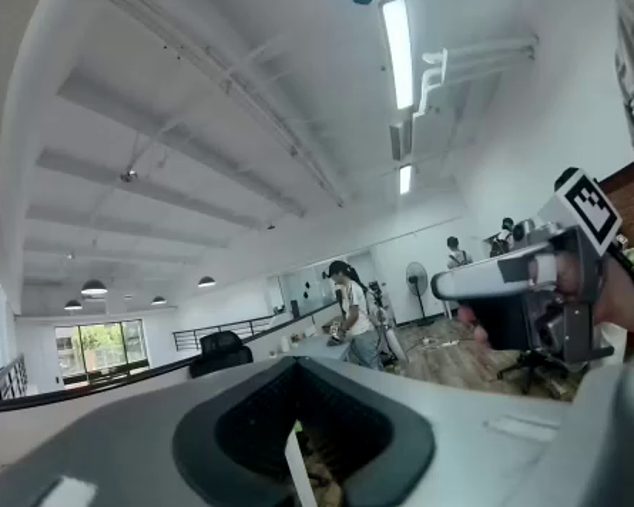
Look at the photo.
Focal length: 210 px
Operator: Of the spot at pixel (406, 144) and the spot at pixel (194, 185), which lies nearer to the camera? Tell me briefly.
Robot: The spot at pixel (406, 144), I think.
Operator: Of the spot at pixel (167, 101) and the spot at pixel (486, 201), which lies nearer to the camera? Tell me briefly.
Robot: The spot at pixel (167, 101), I think.
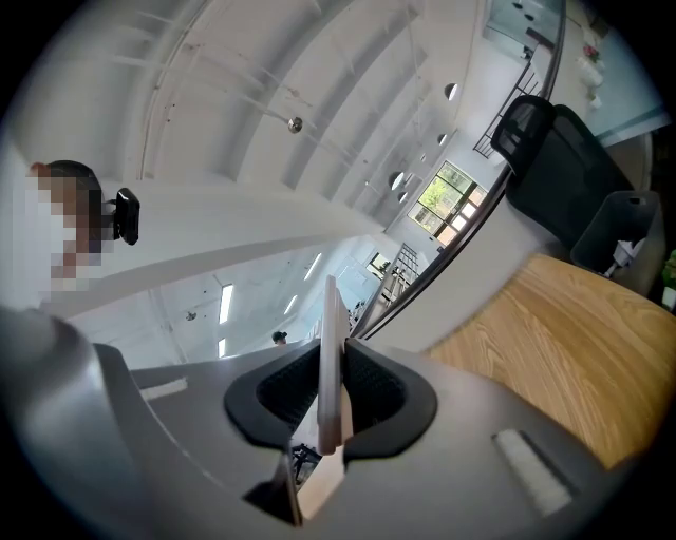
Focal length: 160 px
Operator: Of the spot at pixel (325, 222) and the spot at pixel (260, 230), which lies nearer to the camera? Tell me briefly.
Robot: The spot at pixel (260, 230), I think.
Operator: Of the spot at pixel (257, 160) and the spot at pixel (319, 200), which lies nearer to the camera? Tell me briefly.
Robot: The spot at pixel (257, 160), I think.
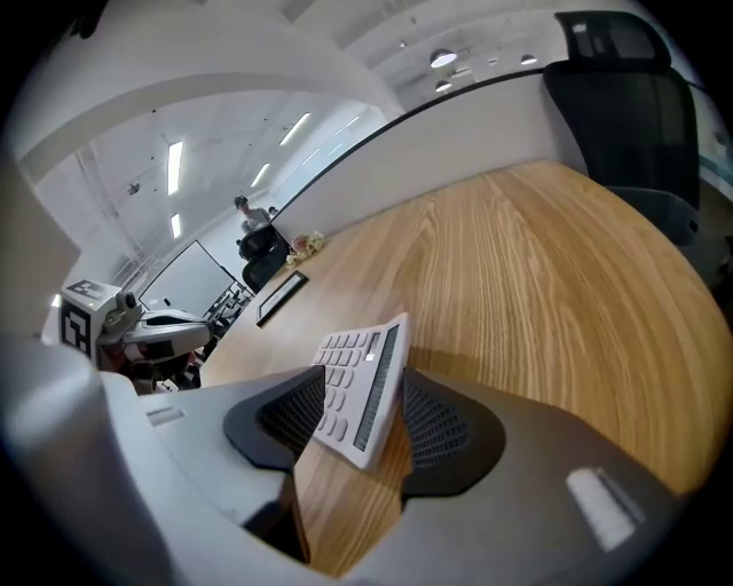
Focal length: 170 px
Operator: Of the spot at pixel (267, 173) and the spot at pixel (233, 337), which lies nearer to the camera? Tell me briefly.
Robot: The spot at pixel (233, 337), I think.
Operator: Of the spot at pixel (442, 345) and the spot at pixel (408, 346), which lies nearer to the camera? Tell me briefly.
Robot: The spot at pixel (408, 346), I think.
